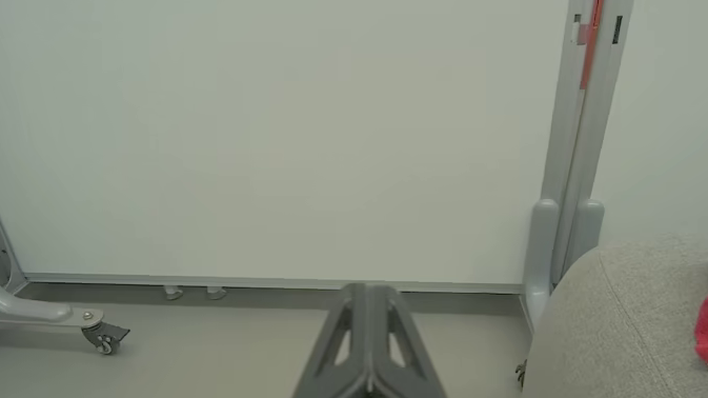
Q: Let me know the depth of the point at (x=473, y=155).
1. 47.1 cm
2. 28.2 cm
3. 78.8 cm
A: 3. 78.8 cm
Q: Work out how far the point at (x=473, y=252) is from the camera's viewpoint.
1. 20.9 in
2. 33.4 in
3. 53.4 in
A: 2. 33.4 in
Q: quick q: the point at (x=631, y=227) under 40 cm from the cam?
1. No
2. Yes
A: 1. No
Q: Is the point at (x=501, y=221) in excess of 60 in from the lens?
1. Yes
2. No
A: 2. No
